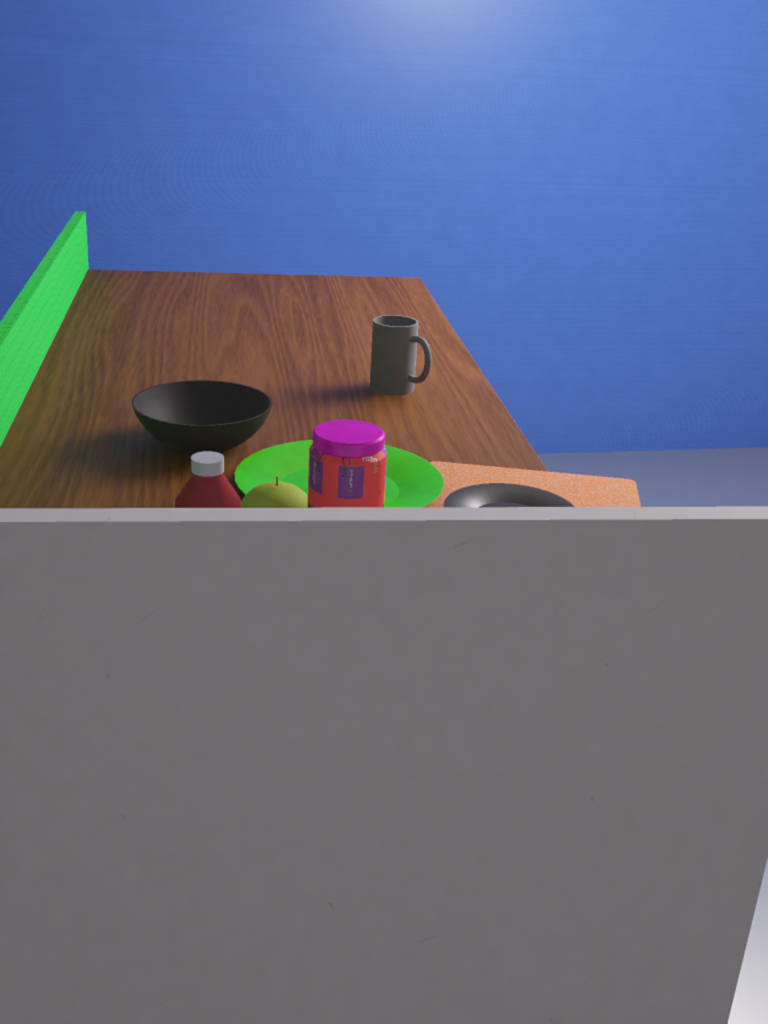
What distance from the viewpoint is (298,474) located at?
139.0 centimetres

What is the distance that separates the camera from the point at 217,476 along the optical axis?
105.7 cm

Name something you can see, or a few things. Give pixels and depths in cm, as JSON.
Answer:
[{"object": "mug", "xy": [396, 355], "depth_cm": 167.9}]

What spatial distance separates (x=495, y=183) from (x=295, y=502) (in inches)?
104.03

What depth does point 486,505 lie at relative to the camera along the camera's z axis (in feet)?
4.38

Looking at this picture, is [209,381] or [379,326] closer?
[209,381]

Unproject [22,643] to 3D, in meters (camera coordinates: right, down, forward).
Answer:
(-0.232, 0.084, 0.735)

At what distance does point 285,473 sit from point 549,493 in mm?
317

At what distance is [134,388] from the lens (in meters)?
1.67

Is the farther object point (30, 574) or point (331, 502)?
point (331, 502)

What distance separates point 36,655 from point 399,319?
1.08 meters

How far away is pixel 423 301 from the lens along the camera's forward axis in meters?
2.25

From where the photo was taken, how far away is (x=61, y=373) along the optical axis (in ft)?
5.63

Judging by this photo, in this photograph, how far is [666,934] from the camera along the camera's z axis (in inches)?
35.92

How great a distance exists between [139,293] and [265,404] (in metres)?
0.81

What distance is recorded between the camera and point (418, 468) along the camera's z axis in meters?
1.40

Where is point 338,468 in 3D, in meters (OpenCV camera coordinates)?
(-0.044, -0.042, 1.099)

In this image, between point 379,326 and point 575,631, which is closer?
point 575,631
